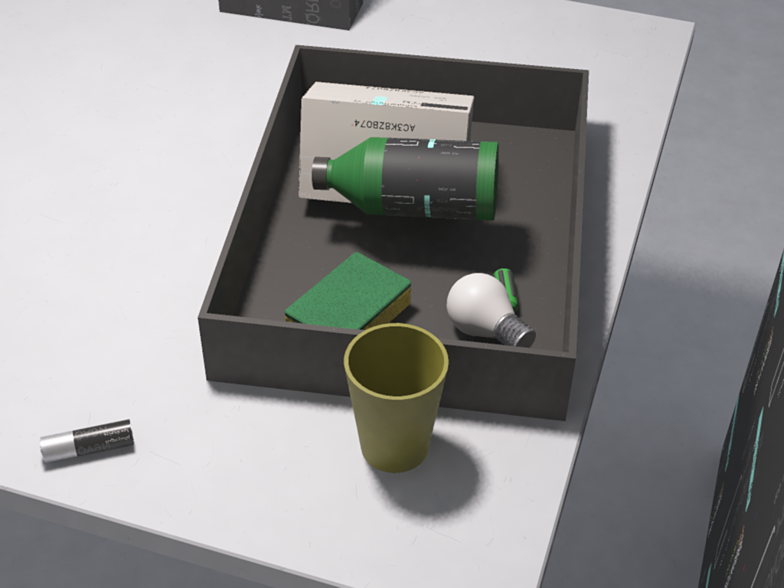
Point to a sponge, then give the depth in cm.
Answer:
(353, 296), 106.1 cm

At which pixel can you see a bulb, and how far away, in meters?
[487,311], 1.035 meters

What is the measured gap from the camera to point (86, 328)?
1079mm

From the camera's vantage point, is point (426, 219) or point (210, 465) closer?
point (210, 465)

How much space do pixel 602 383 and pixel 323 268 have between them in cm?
100.0

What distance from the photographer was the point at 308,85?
129.5 cm

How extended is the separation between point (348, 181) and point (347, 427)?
226 mm

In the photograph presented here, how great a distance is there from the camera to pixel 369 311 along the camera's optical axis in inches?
41.27

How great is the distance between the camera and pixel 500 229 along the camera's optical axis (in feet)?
3.855

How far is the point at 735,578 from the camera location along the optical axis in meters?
1.271

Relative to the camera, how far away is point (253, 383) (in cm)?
103.1

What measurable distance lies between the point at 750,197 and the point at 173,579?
1.320 metres

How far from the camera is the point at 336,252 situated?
3.770ft

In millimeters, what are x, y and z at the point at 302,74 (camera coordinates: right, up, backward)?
(-93, 228, -1287)

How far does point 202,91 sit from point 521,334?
511mm

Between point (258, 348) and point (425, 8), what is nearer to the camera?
point (258, 348)

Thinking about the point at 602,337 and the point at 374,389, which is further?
the point at 602,337

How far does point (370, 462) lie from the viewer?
0.972m

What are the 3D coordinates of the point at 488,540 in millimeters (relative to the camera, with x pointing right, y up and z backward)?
(72, -184, -924)
